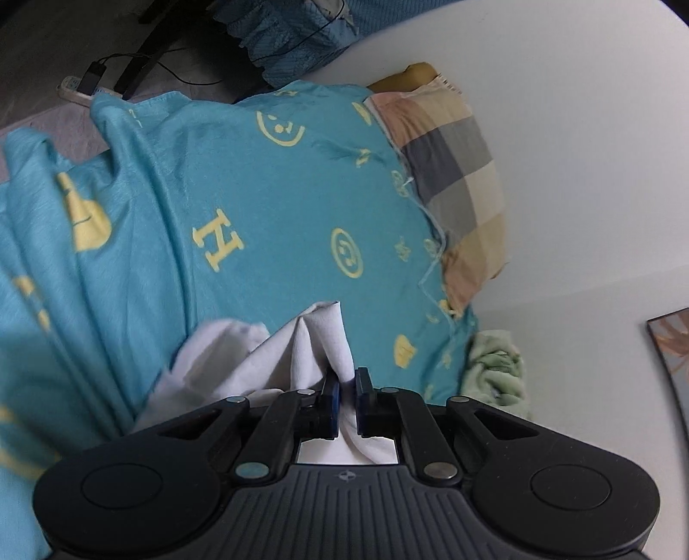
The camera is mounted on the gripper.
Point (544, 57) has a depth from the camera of 72.2 centimeters.
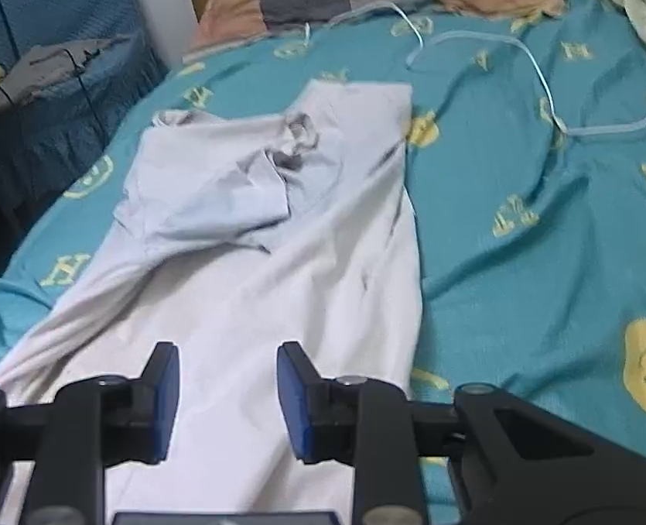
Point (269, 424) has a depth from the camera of 27.7 centimeters.
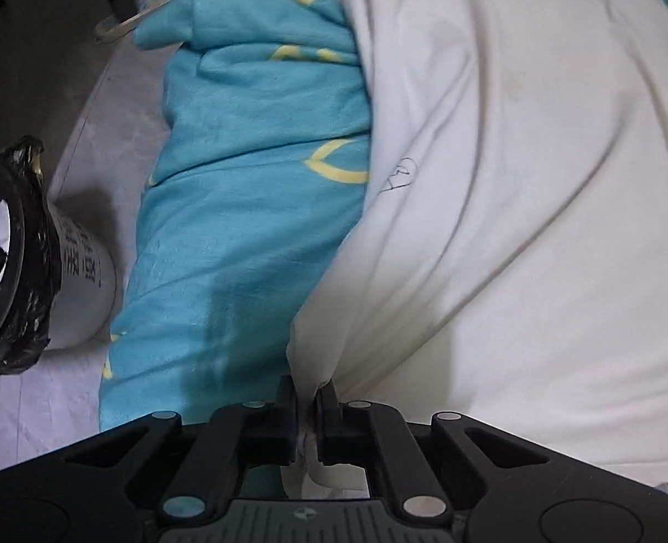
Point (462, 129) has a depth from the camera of 22.0 centimeters.
